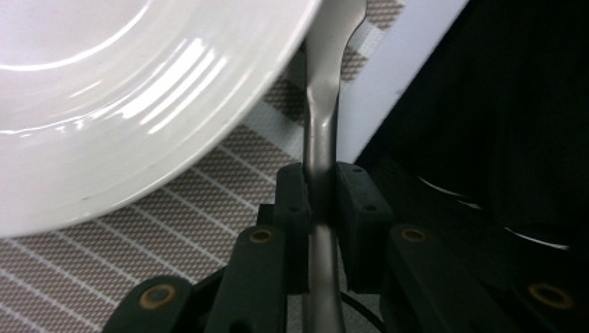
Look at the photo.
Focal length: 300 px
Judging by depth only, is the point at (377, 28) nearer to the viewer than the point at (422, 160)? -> Yep
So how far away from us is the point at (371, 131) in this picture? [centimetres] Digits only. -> 11
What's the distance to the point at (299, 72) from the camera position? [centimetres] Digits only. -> 10
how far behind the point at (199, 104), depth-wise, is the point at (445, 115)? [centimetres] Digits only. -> 10
